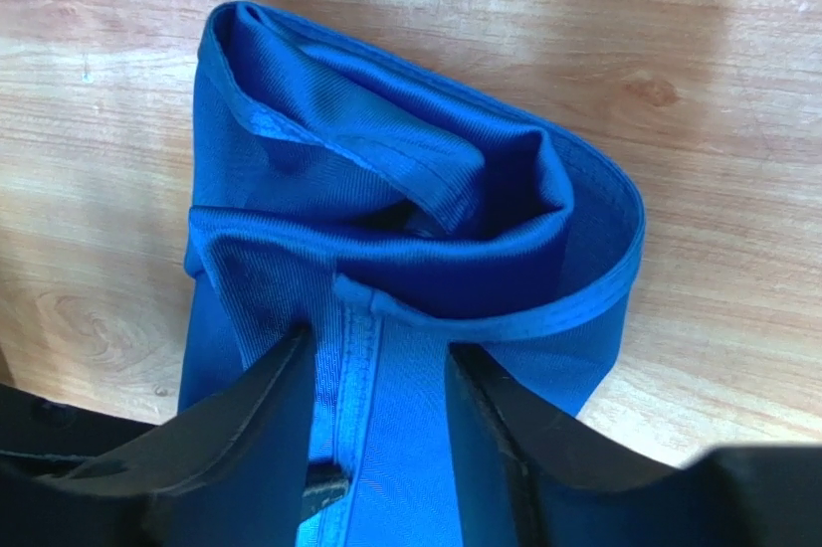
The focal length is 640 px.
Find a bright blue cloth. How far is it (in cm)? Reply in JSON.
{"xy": [418, 223], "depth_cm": 13.2}
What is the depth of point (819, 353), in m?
0.131
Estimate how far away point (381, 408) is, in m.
0.150
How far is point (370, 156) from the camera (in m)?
0.124
